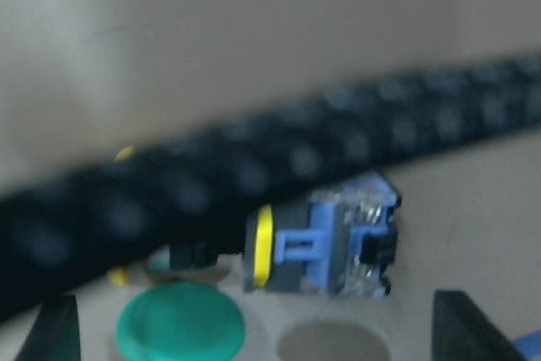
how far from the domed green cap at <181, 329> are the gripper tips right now 1.4 in
